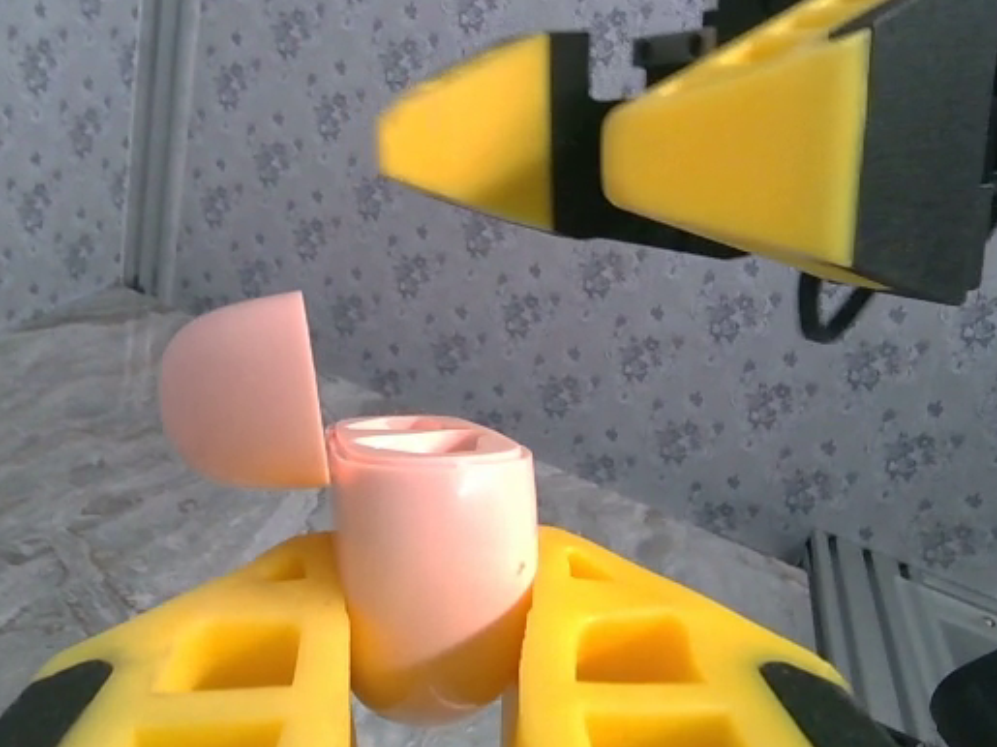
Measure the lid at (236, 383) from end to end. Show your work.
True size: about 2.0 cm
Endpoints: (227, 306), (250, 487)
Apparent size = sqrt((250 - 227)^2 + (487 - 306)^2) = 182 px
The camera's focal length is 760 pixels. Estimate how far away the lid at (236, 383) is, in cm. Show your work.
Distance = focal length * true size / apparent size = 760 * 2.0 / 182 = 8.4 cm
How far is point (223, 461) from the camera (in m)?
0.084
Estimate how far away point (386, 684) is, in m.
0.073
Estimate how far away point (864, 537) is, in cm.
67.0
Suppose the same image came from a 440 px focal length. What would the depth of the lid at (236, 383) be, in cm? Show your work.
Distance = focal length * true size / apparent size = 440 * 2.0 / 182 = 4.8 cm
